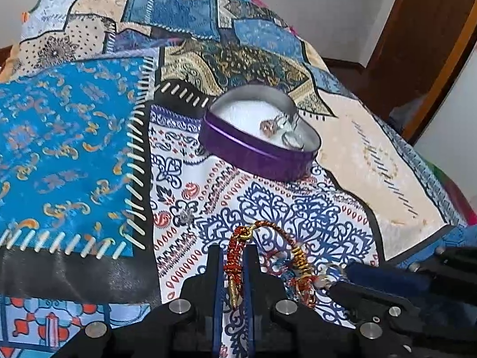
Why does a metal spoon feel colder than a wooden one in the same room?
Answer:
Metal conducts heat away from your hand faster than wood does.
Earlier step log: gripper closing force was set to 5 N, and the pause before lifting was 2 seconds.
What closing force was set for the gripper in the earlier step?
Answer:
5 N
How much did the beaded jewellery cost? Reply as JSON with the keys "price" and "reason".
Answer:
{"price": null, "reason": "The photo does not show what the jewellery cost."}
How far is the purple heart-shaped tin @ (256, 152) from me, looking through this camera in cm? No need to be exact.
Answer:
21 centimeters
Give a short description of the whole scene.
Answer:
A black gripper reaches over a bed covered with a colourful patchwork cloth. A beaded piece of jewellery lies near the gripper's fingers, and an open metallic container with small shiny items in it sits further back. Pale walls and something brown and wooden are visible behind the bed.
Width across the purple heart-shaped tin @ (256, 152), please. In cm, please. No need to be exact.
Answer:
10 centimeters
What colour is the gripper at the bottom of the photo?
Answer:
Black
